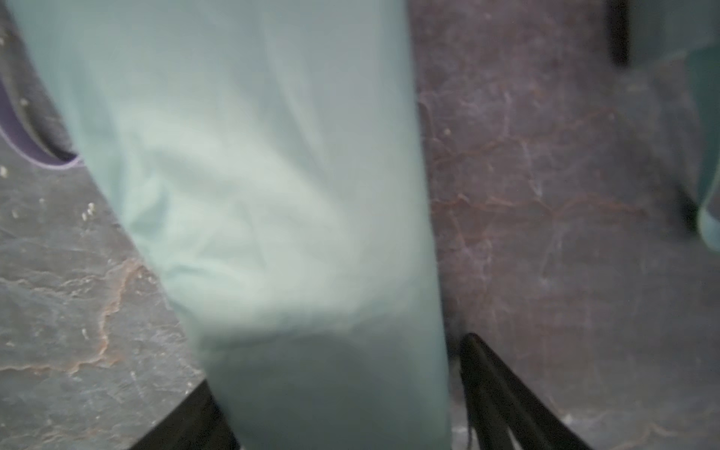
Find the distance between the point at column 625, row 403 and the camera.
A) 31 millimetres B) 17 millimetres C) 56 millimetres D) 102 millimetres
D)
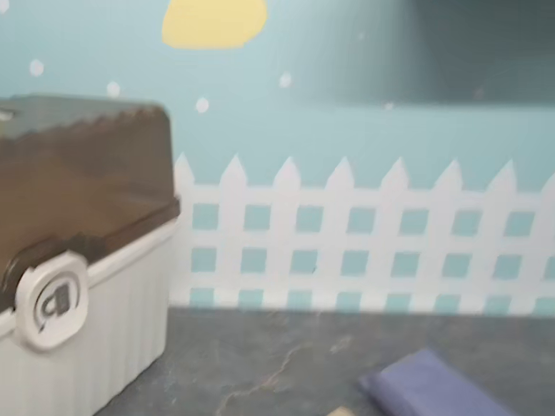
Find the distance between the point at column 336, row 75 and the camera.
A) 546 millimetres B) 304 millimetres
A)
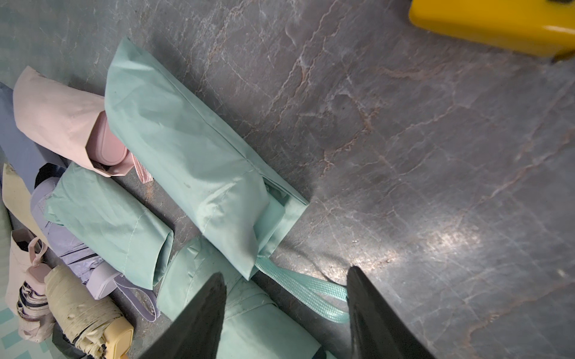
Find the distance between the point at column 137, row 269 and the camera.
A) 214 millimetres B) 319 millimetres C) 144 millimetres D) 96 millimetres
A)
